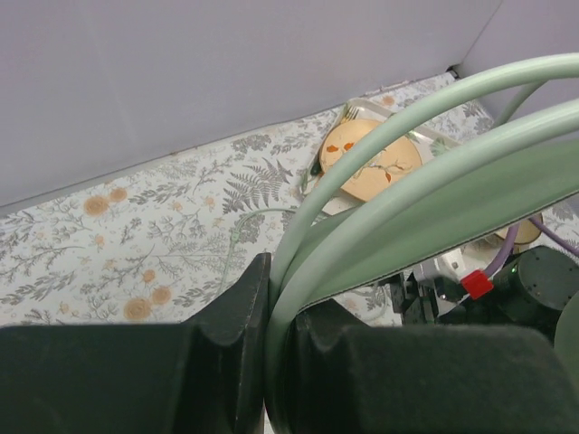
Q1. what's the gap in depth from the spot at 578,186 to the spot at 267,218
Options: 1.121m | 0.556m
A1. 0.556m

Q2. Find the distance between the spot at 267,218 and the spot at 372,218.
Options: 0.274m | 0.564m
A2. 0.564m

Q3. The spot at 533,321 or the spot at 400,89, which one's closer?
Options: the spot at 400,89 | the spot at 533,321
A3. the spot at 533,321

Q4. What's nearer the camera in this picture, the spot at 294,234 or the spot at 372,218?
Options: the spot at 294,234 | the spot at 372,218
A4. the spot at 372,218

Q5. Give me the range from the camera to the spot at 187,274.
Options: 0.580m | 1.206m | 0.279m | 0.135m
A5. 0.580m

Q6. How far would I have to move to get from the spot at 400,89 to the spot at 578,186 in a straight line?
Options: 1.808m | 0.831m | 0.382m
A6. 0.831m

